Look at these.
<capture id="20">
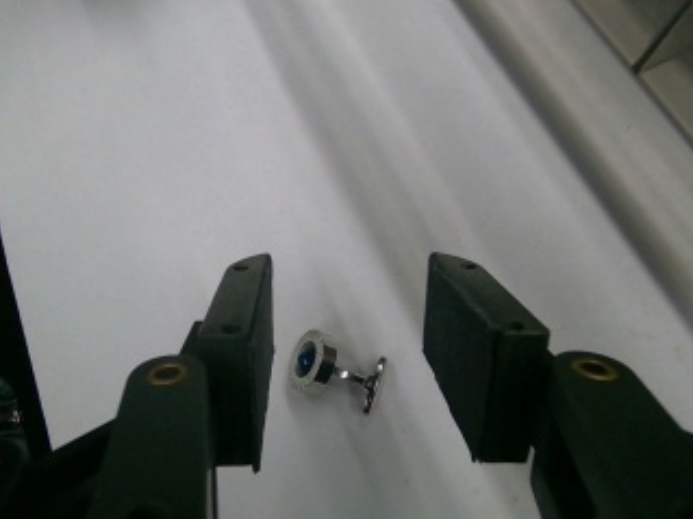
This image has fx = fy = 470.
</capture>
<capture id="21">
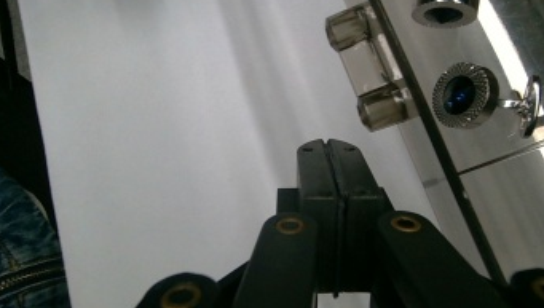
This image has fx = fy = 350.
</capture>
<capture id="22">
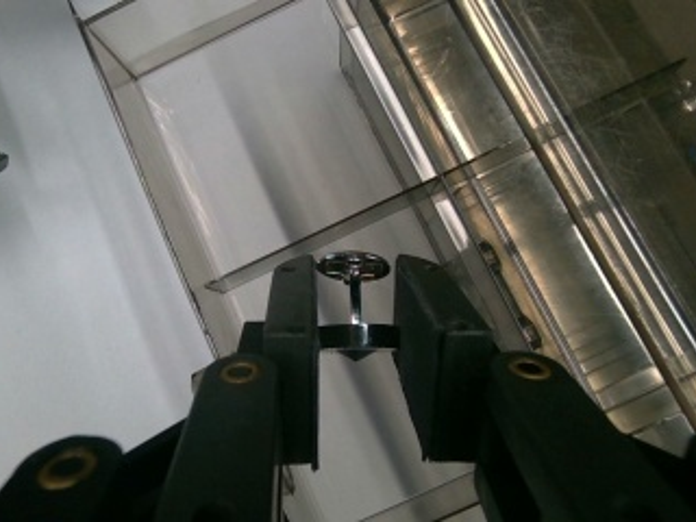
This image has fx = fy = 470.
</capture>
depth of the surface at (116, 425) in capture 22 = 18.8 cm
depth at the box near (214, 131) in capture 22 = 21.0 cm
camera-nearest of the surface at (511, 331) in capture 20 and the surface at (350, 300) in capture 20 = the surface at (511, 331) in capture 20
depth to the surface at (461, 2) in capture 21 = 8.9 cm
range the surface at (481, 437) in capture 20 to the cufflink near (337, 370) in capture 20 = 6.9 cm
